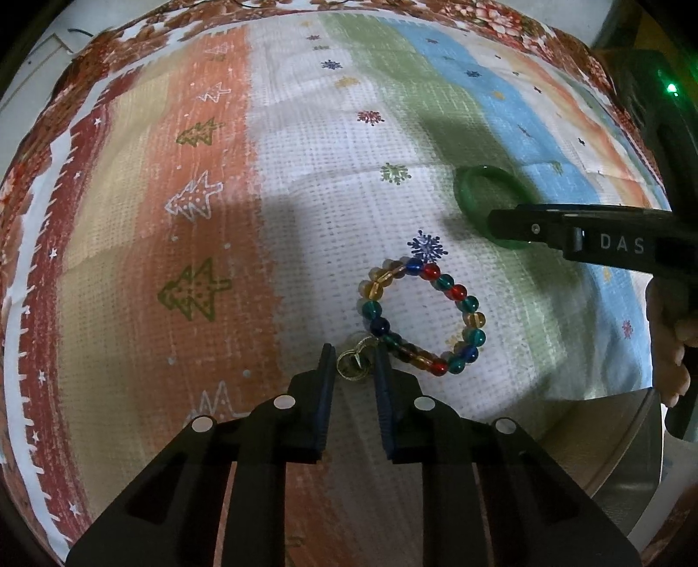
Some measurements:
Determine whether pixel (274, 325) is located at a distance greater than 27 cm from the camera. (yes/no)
no

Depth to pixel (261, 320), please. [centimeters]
12.5 cm

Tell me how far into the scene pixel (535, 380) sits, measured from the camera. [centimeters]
13.2 cm

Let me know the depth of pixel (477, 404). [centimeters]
12.4 cm

